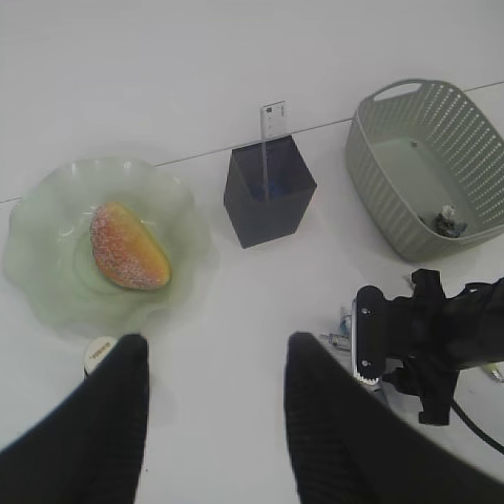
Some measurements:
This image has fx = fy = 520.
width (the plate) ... 0.215 meters
